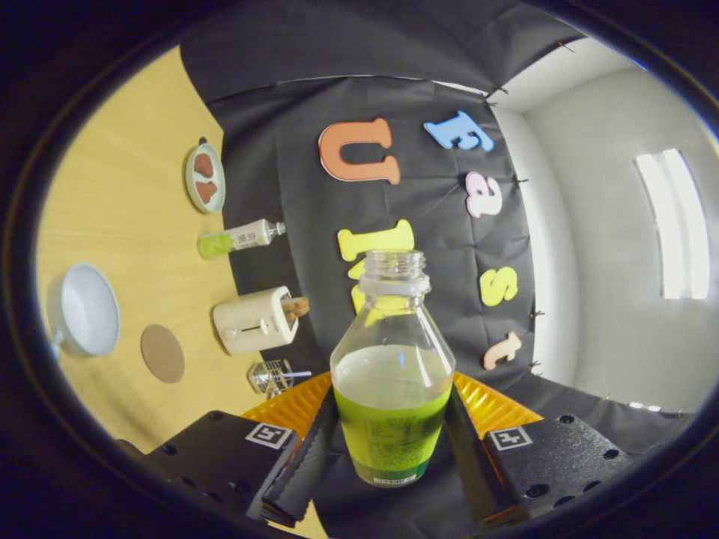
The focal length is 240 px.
the bottle located at column 393, row 375 ↔ the spot at pixel column 334, row 332 distance ... 70.5 cm.
depth to the bottle located at column 393, row 375 ... 9.9 cm.
the cream toaster located at column 255, row 321 vs the spot at pixel column 314, row 285 closest ... The cream toaster located at column 255, row 321.
